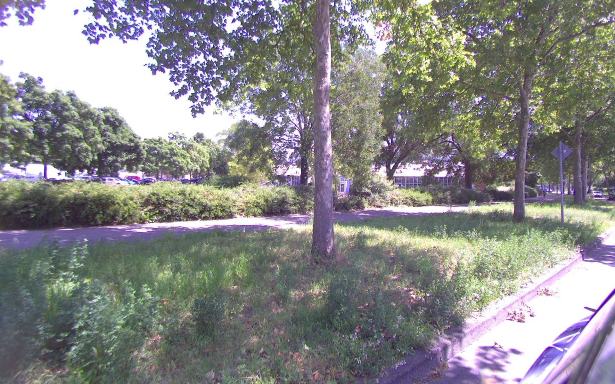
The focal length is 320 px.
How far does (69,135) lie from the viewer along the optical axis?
2777cm

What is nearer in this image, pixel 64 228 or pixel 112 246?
pixel 112 246

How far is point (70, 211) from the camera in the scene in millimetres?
9358

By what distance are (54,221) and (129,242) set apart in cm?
431

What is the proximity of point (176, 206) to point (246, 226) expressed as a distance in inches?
110

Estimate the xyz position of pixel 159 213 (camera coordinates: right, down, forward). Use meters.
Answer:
(-4.97, 0.83, 11.00)

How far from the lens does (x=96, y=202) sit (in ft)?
31.7

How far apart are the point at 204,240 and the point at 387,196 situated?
607 inches

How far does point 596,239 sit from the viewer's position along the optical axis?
873cm

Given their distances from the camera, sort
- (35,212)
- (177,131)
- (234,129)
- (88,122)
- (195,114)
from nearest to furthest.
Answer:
(195,114)
(35,212)
(234,129)
(88,122)
(177,131)

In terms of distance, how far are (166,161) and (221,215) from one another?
4639cm

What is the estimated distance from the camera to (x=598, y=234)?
31.1 feet

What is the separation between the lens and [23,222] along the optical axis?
29.3 feet

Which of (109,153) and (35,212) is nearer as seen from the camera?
(35,212)

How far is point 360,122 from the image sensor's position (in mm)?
18078

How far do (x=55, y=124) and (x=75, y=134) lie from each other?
456cm

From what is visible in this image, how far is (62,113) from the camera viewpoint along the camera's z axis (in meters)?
27.6

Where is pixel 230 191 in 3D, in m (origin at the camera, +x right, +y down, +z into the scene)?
(-3.45, 0.14, 15.01)

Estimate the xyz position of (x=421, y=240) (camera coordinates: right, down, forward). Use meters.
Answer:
(2.77, 1.19, 7.48)

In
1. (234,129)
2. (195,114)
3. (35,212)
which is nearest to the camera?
(195,114)

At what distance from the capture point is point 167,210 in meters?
10.9

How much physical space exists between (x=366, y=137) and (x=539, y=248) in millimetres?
11292

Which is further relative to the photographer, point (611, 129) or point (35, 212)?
point (611, 129)
